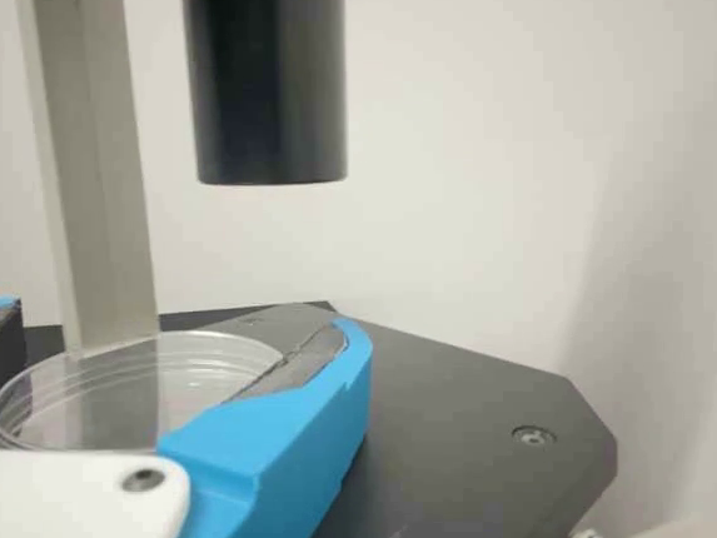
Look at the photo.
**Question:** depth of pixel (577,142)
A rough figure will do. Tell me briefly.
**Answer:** 0.60 meters or so.

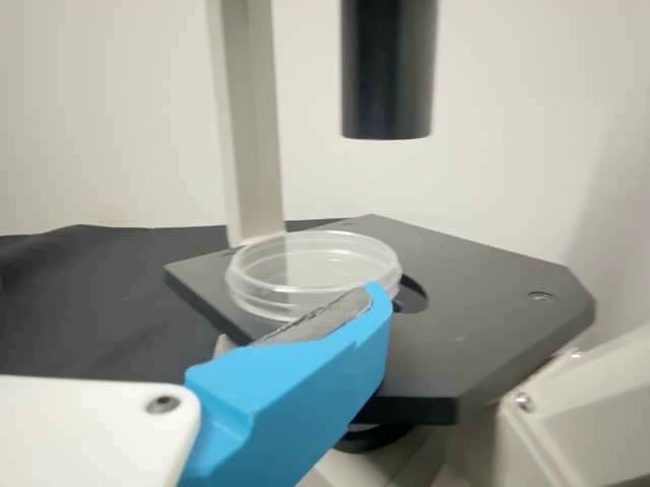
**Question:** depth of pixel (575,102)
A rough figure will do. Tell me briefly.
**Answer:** 0.62 meters or so.

